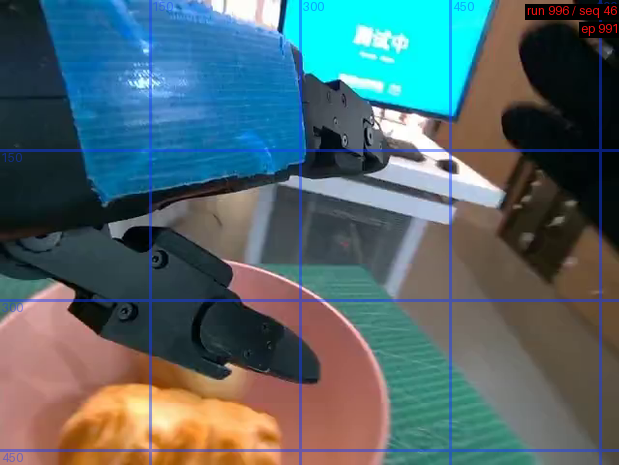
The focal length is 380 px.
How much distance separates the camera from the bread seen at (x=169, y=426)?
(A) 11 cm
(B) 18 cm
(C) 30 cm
(B) 18 cm

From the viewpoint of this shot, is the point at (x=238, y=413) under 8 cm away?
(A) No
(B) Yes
(A) No

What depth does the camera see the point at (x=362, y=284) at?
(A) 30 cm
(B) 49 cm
(B) 49 cm

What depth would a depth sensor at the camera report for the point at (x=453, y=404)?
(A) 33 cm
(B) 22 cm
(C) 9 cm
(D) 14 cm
(A) 33 cm

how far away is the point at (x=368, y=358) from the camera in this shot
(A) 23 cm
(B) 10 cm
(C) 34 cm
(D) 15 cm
(A) 23 cm

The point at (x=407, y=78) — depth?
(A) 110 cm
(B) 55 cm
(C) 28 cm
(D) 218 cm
(A) 110 cm

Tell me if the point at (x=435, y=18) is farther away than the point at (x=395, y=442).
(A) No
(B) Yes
(B) Yes

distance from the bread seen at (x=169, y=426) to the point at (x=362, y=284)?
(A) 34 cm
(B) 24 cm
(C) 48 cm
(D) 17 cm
(A) 34 cm

